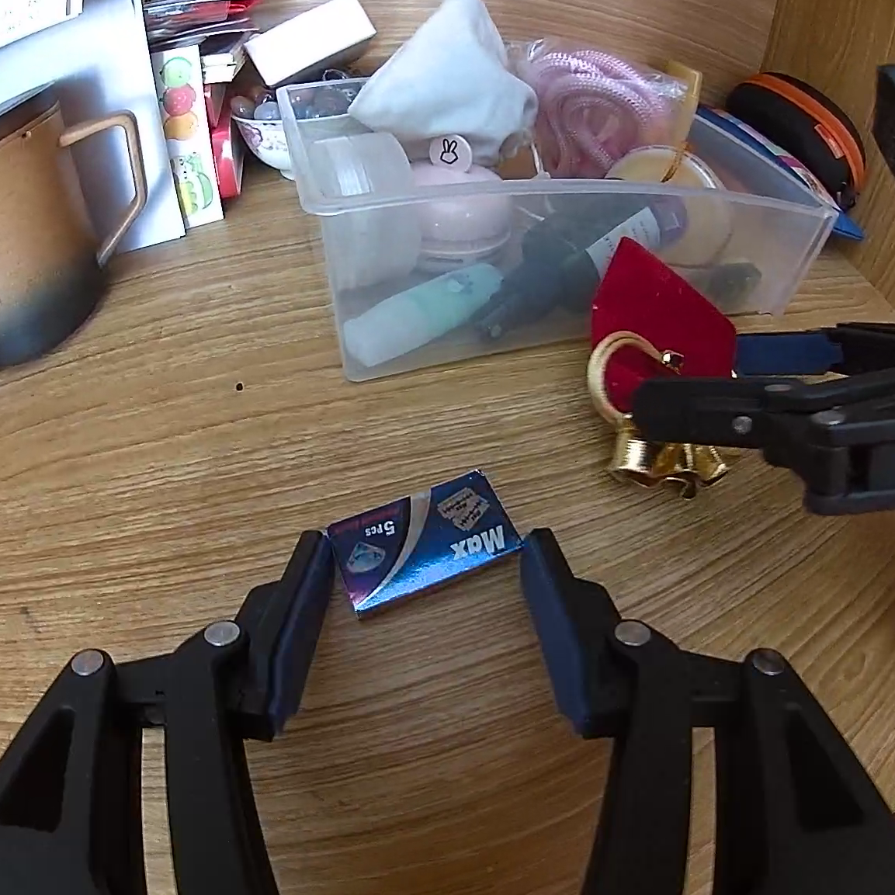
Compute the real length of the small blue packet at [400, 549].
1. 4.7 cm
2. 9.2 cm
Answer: 1
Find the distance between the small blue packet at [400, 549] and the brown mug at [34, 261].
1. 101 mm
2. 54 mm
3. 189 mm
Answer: 3
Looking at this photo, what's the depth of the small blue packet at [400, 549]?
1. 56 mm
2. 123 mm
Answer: 2
